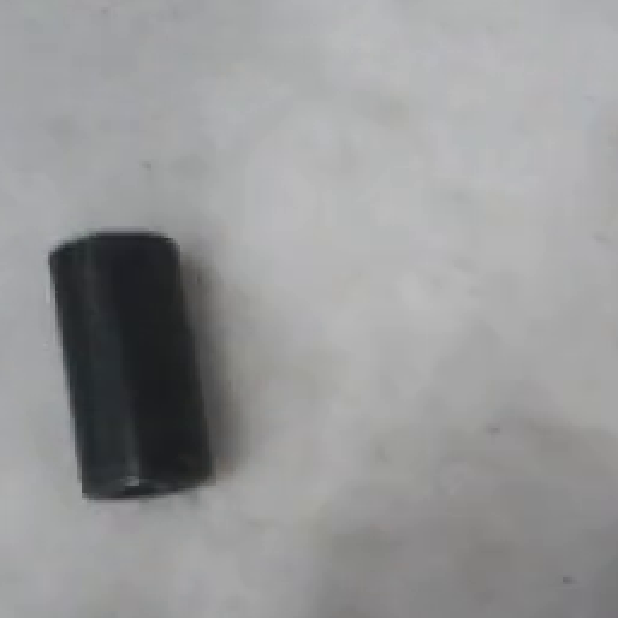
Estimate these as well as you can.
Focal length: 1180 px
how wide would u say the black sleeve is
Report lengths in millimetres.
15
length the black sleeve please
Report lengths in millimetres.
30
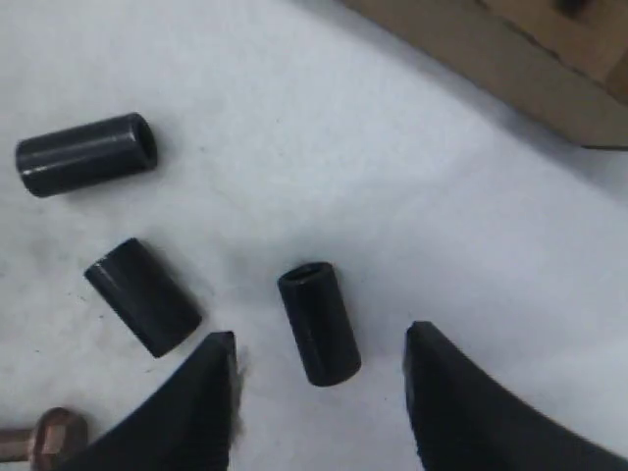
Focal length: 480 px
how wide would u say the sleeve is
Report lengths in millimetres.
18
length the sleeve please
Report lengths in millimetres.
37
